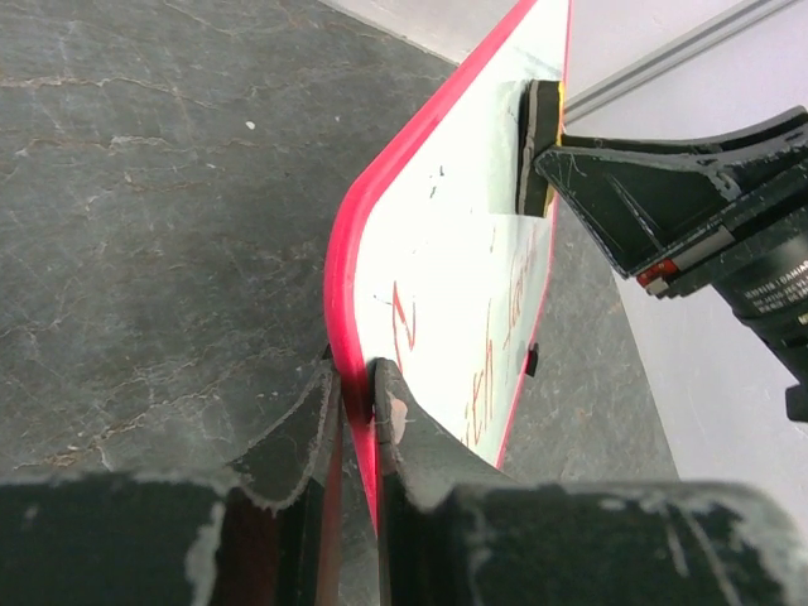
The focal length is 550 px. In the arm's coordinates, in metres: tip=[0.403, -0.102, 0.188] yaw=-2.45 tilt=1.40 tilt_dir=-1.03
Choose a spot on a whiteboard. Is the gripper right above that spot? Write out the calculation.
Whiteboard: at (453, 240)
Spot straight below the gripper: (126, 463)
Error right in the image ≈ 0.044 m
Error up in the image ≈ 0.061 m
Image right, in the arm's axes = (cos(yaw), sin(yaw)) = (cos(-2.45), sin(-2.45)) = (-0.770, -0.638)
Image up, in the arm's axes = (-sin(yaw), cos(yaw)) = (0.638, -0.770)
Move = error right * image right + error up * image up = 0.044 * (-0.770, -0.638) + 0.061 * (0.638, -0.770) = (0.005, -0.075) m
Goal = tip + move = (0.403, -0.102) + (0.005, -0.075) = (0.408, -0.177) m
Length of the move = sqrt(0.005^2 + (-0.075)^2) = 0.075 m
Lined up (within 0.02 m)? 0.075 >= 0.02, so no
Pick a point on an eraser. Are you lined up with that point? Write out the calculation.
Eraser: at (542, 145)
Spot straight below the gripper: (126, 463)
Error right in the image ≈ 0.126 m
Error up in the image ≈ 0.154 m
Image right, in the arm's axes = (cos(yaw), sin(yaw)) = (cos(-2.45), sin(-2.45)) = (-0.770, -0.638)
Image up, in the arm's axes = (-sin(yaw), cos(yaw)) = (0.638, -0.770)
Move = error right * image right + error up * image up = 0.126 * (-0.770, -0.638) + 0.154 * (0.638, -0.770) = (0.001, -0.199) m
Goal = tip + move = (0.403, -0.102) + (0.001, -0.199) = (0.404, -0.301) m
Length of the move = sqrt(0.001^2 + (-0.199)^2) = 0.199 m
Lined up (within 0.02 m)? 0.199 >= 0.02, so no
